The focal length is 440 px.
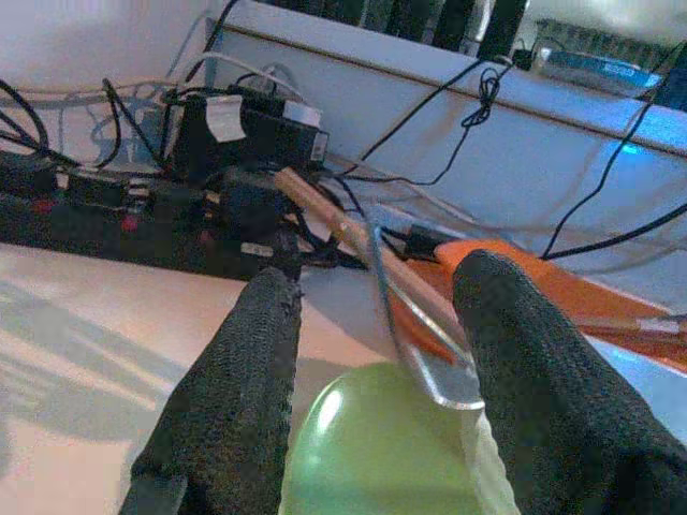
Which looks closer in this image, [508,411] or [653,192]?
[508,411]

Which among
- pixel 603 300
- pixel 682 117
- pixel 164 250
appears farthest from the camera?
pixel 682 117

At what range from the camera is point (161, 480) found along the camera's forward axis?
0.055 metres

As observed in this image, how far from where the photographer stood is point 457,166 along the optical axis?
0.550 meters

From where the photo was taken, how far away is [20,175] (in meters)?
0.296

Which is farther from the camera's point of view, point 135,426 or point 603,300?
point 603,300

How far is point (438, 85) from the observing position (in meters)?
0.527

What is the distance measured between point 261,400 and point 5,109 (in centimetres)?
46.7

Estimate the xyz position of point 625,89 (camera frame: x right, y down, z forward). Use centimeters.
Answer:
(29.4, -17.9, 44.8)

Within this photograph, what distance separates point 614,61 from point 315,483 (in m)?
0.481

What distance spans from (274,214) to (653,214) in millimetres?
430

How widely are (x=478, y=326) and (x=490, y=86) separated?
1.531 ft

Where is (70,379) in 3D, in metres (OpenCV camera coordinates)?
(-0.123, 0.054, 0.193)

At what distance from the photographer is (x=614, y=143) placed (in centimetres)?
48.2

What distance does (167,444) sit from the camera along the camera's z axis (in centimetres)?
5.9

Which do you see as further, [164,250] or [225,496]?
[164,250]

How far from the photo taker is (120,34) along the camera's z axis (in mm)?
489

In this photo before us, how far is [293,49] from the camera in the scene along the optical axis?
596 millimetres

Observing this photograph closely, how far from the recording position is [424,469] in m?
0.191

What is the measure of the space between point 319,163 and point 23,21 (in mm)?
327

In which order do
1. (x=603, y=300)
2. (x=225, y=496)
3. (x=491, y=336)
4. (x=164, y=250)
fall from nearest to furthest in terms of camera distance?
1. (x=225, y=496)
2. (x=491, y=336)
3. (x=164, y=250)
4. (x=603, y=300)

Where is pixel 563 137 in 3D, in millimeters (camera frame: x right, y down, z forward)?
(254, -142, 499)

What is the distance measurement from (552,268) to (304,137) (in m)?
0.310
